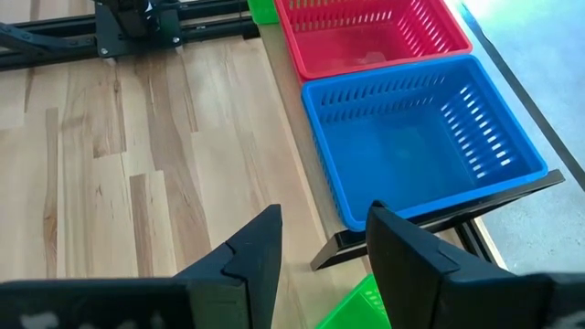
Depth to the surface at (x=158, y=224), please. Report lengths in inches. Answer in JSON.
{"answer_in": 14.9}
How far apart, point to point, are the surface at (x=550, y=98) and the surface at (x=158, y=224)? Report lengths in inches. Answer in JSON.
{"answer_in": 85.1}
I need the actual distance from the surface at (x=382, y=37) to the surface at (x=162, y=270), not the on-screen one. Report lengths in inches. Answer in JSON.
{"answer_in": 15.7}
How much distance lies between the surface at (x=56, y=68) and the surface at (x=41, y=93), point to point? Report lengths in inches. Answer in JSON.
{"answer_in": 2.0}
What depth does the camera see the surface at (x=41, y=93) at? Report lengths in inches. Answer in JSON.
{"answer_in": 17.4}
farther from camera: the surface at (x=550, y=98) than the surface at (x=418, y=15)? Answer in JSON.
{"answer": true}
In this picture, how far from the camera is the surface at (x=382, y=37)? Report lengths in inches. Answer in JSON.
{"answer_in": 15.0}
